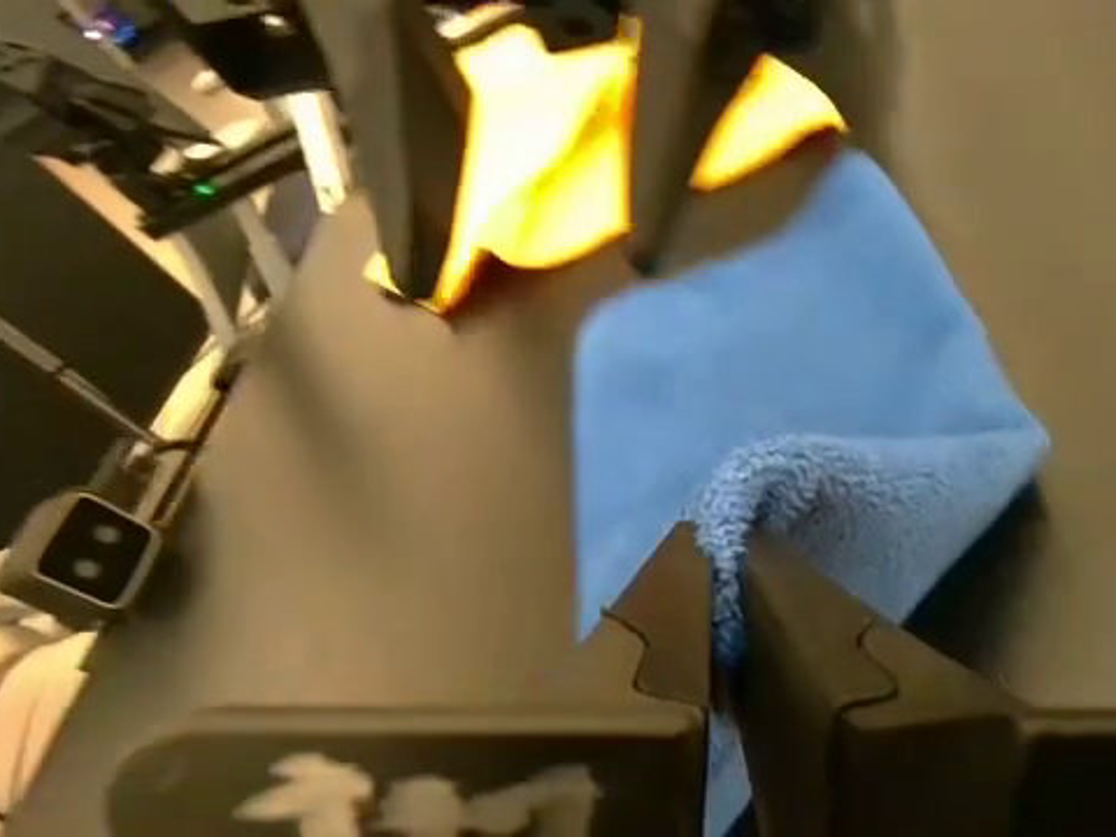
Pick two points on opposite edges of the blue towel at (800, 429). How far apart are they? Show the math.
Real size ≈ 14.6 cm
Edge pixels: (580, 569), (977, 319)
Size in pixels = √((977 − 580)² + (569 − 319)²) = 469 px
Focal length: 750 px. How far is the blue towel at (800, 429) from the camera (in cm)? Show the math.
Depth = focal length × real size ÷ size in pixels = 750 × 14.6 ÷ 469 = 23.3 cm
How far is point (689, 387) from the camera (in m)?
0.268
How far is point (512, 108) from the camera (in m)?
0.434
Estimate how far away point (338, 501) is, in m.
0.323
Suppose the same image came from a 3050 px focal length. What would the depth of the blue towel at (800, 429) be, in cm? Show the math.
Depth = focal length × real size ÷ size in pixels = 3050 × 14.6 ÷ 469 = 94.9 cm
